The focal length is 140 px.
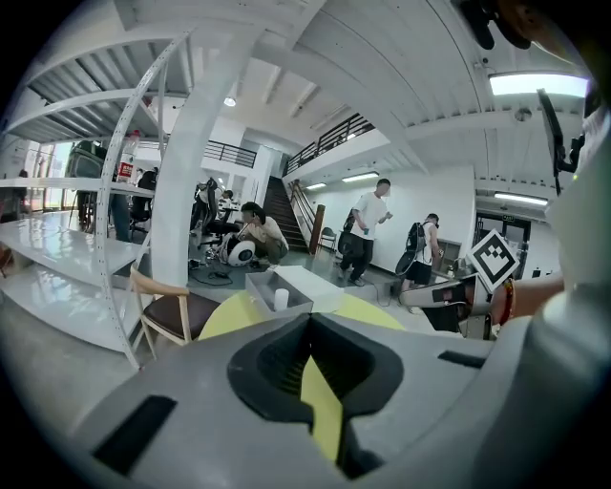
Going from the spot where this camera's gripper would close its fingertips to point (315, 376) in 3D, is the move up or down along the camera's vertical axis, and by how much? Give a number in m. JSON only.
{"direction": "down", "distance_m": 0.204}

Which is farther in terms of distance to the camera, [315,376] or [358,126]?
[358,126]

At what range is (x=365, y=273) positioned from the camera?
2.748m

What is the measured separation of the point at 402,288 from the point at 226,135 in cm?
841.3

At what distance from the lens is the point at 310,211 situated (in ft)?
13.495

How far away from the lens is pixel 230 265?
1735 millimetres

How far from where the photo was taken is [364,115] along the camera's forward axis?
1482 mm

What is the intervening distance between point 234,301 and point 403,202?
364.9cm

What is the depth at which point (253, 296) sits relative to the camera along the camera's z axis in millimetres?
422

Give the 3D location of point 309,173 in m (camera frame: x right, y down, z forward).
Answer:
(0.084, -2.210, 4.323)

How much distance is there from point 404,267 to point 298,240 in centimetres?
259.8

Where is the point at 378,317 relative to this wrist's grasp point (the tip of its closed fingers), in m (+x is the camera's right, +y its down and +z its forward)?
(0.257, 0.225, 0.357)

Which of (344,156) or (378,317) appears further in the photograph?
(344,156)

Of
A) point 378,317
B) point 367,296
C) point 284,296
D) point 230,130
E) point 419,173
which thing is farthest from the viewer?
point 230,130

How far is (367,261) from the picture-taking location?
2163 mm

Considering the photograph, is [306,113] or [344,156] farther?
[306,113]

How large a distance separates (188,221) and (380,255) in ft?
11.929

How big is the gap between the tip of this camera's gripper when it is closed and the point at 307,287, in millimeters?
360

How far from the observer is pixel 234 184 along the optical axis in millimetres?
5792

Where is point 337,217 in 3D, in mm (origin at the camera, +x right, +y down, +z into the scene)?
(1012, -847, 4705)

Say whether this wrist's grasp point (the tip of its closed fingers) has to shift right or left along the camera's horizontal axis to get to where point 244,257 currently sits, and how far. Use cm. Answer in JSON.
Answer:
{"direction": "left", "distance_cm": 78.6}

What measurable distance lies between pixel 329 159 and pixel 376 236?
2313mm

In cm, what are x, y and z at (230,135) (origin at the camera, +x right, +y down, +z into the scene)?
(-354.1, -497.9, 528.3)

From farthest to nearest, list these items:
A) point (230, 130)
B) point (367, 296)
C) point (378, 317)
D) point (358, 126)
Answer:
point (230, 130) → point (358, 126) → point (367, 296) → point (378, 317)

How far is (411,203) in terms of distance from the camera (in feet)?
8.917

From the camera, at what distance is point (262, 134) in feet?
20.169

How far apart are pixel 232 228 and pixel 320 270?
1.615 metres
